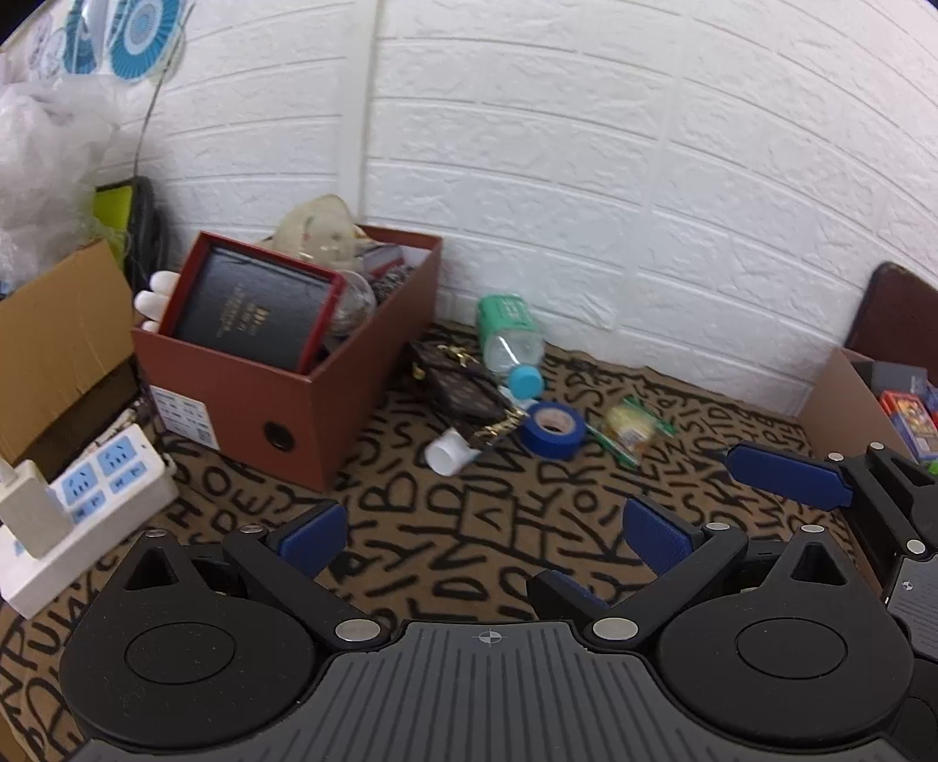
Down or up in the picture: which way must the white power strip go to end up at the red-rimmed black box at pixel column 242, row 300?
up
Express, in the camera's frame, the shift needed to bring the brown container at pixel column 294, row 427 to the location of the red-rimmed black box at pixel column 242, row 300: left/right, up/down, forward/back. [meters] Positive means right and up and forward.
(-0.055, 0.092, 0.015)
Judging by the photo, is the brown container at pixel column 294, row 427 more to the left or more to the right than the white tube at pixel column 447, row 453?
left
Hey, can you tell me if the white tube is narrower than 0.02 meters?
no
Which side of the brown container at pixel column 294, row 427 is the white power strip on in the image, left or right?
left
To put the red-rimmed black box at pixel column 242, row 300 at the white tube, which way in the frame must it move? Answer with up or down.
down
